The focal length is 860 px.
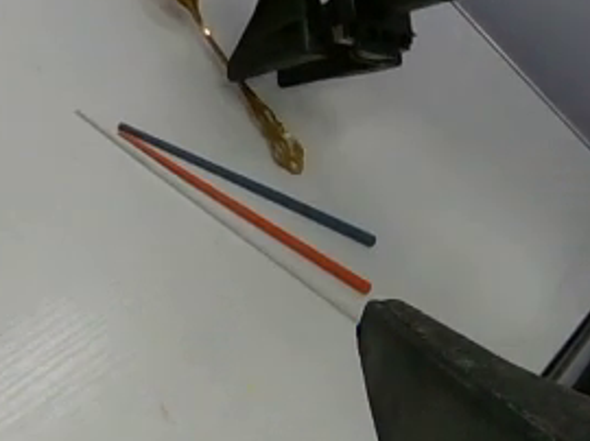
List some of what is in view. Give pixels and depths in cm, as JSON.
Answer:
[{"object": "orange stick", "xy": [241, 210], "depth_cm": 53.5}, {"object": "white stick", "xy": [186, 193], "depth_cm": 52.1}]

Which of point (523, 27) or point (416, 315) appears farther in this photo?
point (523, 27)

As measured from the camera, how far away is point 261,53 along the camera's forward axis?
21.35 inches

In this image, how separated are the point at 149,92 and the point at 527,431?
0.482m

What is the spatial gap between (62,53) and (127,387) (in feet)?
0.727

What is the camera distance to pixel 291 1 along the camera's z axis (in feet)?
1.702

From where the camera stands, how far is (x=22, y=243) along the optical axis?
0.440 meters

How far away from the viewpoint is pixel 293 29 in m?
0.523

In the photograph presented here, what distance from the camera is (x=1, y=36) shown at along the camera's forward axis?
505mm

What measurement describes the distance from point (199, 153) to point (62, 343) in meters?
0.169

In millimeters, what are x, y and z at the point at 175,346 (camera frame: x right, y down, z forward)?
(-65, 68, 461)

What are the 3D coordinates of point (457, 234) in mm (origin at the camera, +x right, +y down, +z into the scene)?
(113, 10, 635)

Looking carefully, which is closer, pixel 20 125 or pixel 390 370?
pixel 390 370

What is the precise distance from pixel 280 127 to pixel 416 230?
119mm

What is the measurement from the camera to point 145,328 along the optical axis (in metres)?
0.456

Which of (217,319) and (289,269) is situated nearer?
(217,319)

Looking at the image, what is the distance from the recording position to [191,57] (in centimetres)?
58.4

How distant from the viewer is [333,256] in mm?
559
